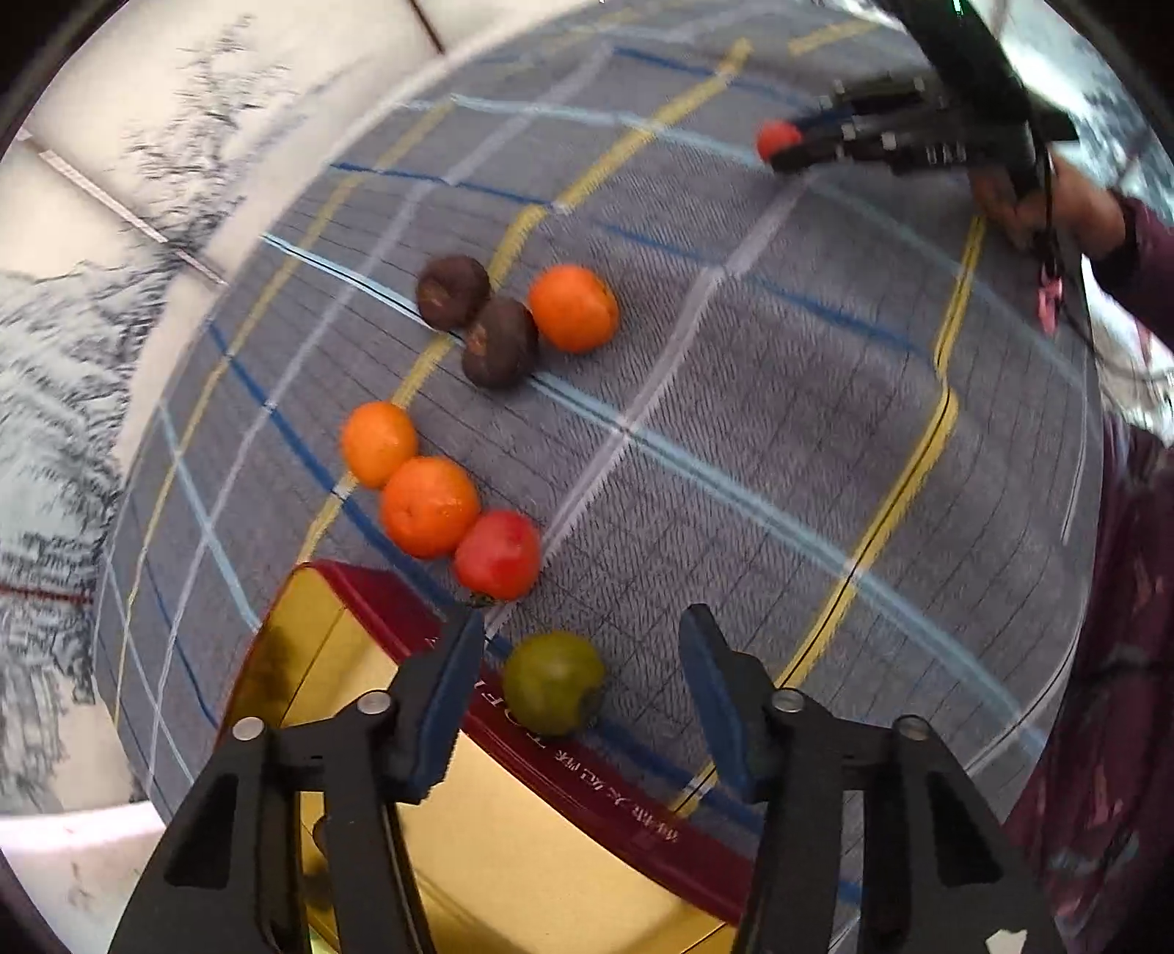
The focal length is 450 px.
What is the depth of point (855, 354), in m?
0.151
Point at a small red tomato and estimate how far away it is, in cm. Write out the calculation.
Position in the image: (499, 555)
Edge pixels: (486, 595), (514, 512)
Size in pixels = sqrt((514 - 486)^2 + (595 - 512)^2) = 88 px
True size: about 3.2 cm
Distance = focal length * true size / size in pixels = 450 * 3.2 / 88 = 16.4 cm
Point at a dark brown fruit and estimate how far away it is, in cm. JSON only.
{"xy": [454, 282], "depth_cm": 19.6}
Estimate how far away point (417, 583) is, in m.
0.191
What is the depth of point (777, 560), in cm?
15.8
